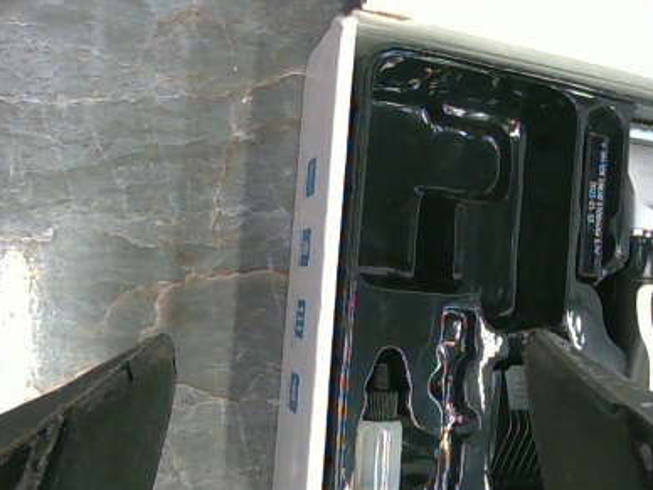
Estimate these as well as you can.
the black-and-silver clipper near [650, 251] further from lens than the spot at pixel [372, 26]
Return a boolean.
true
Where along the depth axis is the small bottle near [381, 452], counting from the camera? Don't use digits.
twenty-five centimetres
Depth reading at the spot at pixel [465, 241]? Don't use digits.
thirty-one centimetres
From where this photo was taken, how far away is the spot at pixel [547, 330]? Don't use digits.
twenty-nine centimetres
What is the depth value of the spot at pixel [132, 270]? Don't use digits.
twenty-eight centimetres
